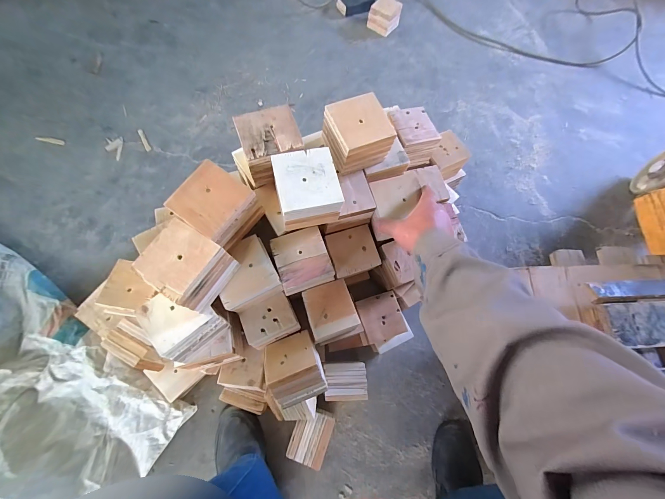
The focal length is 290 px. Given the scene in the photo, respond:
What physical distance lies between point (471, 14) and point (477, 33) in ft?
0.397

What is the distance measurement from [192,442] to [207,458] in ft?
0.159

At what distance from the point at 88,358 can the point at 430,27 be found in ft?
5.135

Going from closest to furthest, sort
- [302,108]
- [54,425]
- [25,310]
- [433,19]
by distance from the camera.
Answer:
[54,425], [25,310], [302,108], [433,19]

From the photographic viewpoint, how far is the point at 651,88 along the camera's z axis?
3.599ft

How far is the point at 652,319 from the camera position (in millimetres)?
483

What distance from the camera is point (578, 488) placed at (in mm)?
200

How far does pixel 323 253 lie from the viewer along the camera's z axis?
19.22 inches

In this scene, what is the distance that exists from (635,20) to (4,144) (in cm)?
231.2

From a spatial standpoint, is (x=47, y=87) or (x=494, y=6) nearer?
(x=47, y=87)

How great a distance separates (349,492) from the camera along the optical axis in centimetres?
62.8

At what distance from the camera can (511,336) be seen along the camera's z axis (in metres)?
0.262

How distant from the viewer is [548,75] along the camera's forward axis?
1109 millimetres

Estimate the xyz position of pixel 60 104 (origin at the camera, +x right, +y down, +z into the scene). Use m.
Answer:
(-0.912, -0.484, 0.963)

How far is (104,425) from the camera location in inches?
24.89

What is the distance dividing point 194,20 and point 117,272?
1.072 meters

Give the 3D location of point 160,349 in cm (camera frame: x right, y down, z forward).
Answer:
(-24.1, 14.0, 40.2)

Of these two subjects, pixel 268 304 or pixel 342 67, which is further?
pixel 342 67

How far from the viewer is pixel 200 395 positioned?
0.661 m

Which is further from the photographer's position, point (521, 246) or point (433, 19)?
point (433, 19)

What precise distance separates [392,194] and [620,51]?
1345 millimetres

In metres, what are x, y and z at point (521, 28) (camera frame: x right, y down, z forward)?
(0.783, -0.915, 1.189)

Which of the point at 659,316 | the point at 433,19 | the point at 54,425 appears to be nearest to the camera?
the point at 659,316
